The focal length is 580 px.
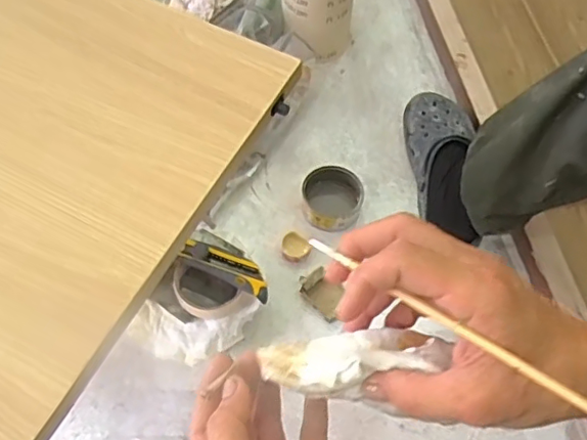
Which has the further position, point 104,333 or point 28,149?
point 28,149

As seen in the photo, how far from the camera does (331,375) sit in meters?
0.301

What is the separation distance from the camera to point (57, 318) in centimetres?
37.0

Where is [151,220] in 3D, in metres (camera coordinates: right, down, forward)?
(-0.101, 0.000, 0.411)

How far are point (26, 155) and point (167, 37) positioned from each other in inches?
6.10

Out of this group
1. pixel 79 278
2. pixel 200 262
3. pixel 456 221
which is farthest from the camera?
pixel 456 221

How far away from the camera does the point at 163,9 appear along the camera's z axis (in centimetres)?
50.5

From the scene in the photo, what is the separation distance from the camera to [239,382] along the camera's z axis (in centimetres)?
31.7

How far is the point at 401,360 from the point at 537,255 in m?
0.536

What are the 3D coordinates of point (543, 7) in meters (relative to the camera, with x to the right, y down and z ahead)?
(0.689, -0.585, 1.587)

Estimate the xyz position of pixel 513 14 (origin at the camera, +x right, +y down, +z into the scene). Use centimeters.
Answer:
(60.2, -56.0, 157.4)

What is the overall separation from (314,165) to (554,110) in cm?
37.1

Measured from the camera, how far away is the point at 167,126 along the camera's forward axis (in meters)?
0.450

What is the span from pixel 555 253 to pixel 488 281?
1.845ft

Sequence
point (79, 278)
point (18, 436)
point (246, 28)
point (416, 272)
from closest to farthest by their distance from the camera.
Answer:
point (416, 272) → point (18, 436) → point (79, 278) → point (246, 28)

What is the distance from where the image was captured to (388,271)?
0.278 metres

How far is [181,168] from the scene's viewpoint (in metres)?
0.430

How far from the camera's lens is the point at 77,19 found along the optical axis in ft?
1.643

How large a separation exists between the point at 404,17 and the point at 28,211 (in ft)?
2.678

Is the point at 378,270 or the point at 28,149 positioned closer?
the point at 378,270

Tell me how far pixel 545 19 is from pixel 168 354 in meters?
1.413

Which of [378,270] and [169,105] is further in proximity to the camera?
[169,105]

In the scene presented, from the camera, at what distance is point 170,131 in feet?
1.471
